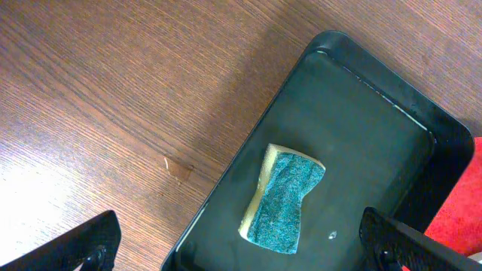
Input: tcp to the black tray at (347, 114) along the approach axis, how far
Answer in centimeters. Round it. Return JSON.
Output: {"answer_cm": 16}
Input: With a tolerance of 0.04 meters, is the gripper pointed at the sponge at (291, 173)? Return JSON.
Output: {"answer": false}
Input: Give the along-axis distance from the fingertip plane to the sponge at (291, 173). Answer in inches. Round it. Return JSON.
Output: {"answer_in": 4}
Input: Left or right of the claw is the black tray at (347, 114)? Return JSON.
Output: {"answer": "right"}
